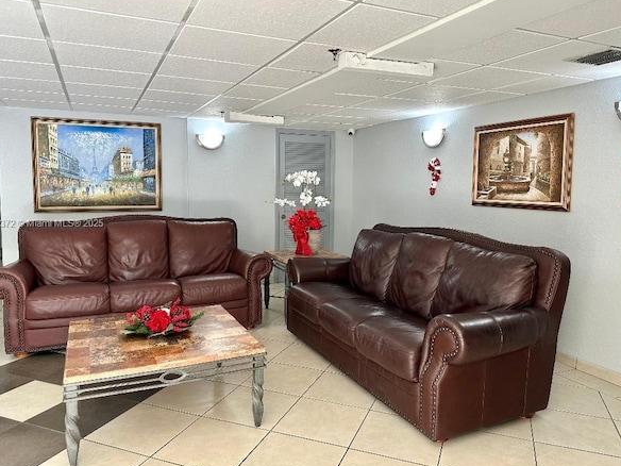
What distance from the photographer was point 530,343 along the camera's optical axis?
2.58 metres

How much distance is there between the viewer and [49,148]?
4.87m

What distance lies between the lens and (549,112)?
144 inches

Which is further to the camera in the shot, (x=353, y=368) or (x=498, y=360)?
(x=353, y=368)

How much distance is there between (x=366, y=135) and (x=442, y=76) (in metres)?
2.92

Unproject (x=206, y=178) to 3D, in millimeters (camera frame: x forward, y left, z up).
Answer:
(5642, 1239, 655)

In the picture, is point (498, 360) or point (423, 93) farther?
point (423, 93)

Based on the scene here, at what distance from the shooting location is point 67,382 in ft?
7.11

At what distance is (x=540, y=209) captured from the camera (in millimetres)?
3711

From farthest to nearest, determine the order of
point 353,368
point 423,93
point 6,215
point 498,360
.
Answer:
point 6,215 > point 423,93 > point 353,368 > point 498,360

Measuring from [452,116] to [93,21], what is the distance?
11.1ft

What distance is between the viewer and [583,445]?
2.51 metres

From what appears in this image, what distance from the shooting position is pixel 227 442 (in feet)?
8.15

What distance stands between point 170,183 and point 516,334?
13.5ft

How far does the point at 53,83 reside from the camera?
11.6 ft

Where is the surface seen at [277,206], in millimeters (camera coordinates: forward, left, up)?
(6136, 435, 339)

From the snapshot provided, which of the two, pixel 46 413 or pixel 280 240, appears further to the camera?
pixel 280 240

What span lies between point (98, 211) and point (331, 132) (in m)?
3.06

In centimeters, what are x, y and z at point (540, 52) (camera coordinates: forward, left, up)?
(262, -127, 100)

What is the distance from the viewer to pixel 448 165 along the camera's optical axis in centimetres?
467

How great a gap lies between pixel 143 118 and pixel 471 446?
4.49 m

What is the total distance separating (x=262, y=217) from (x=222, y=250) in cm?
138

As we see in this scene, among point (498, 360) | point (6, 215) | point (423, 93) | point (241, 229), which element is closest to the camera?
point (498, 360)
